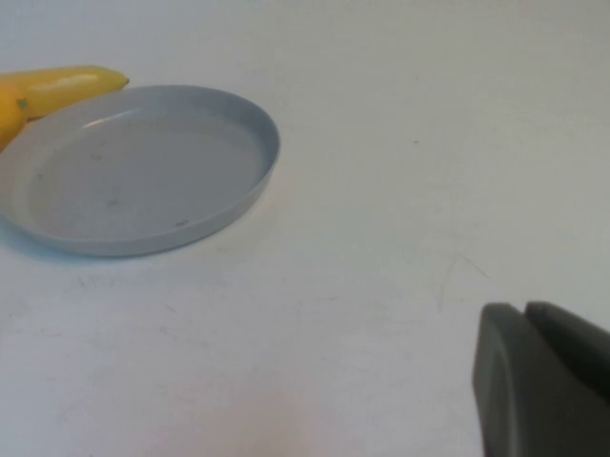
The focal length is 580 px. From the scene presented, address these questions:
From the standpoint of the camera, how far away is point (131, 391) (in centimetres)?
26.3

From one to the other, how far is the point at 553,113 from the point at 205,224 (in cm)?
28.2

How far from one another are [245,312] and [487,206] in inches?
6.57

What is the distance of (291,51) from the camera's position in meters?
0.53

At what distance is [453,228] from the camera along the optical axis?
34.3 cm

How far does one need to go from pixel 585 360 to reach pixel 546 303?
0.726 ft

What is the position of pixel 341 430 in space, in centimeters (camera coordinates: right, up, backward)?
(1.6, -8.1, -24.7)

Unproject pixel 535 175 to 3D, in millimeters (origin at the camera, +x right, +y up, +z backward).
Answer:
(152, 43, -381)

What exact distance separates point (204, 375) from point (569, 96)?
36.5 cm

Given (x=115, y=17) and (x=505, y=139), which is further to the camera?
(x=115, y=17)

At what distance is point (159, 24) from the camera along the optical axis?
58.5 cm

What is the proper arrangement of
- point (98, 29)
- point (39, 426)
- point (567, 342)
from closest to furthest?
point (567, 342), point (39, 426), point (98, 29)

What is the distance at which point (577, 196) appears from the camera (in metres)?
0.36

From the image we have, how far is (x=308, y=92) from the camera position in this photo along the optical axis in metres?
0.47

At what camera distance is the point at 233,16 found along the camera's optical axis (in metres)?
0.60

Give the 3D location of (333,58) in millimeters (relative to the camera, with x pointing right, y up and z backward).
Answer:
(27, 164, -520)

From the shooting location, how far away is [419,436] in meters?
0.24

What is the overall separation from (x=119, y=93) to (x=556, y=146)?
12.54 inches

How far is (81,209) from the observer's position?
1.167ft

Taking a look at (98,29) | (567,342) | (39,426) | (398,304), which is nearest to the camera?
(567,342)

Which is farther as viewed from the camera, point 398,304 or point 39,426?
point 398,304

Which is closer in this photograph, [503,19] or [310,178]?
[310,178]

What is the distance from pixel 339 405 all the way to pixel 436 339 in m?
0.06
